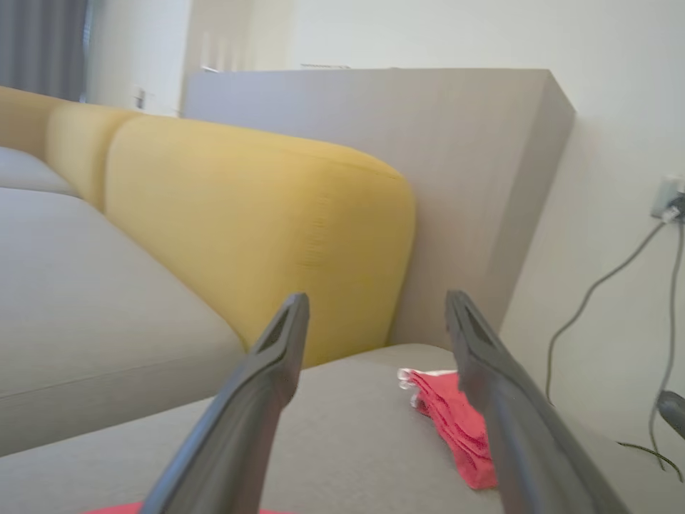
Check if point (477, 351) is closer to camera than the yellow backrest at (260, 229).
Yes
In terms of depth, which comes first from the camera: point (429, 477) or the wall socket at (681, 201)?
Point (429, 477)
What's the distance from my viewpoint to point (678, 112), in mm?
644 mm
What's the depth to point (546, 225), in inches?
32.2 in
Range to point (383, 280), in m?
0.704 m
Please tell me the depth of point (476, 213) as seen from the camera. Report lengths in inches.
26.7 in
